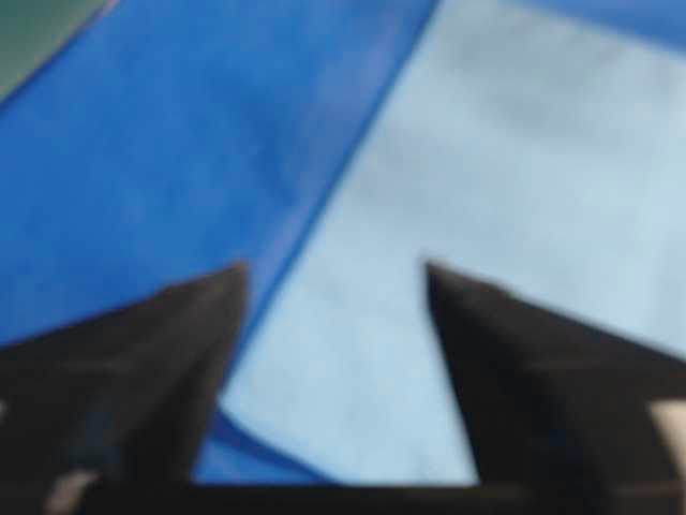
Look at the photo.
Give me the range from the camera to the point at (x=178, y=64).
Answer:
364 millimeters
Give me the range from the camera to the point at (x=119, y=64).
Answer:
361 millimeters
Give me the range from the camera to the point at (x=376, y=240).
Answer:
311 millimeters
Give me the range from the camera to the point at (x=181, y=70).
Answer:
362 millimeters
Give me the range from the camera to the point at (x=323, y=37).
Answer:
381 millimeters
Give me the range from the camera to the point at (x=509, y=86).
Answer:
364 millimeters
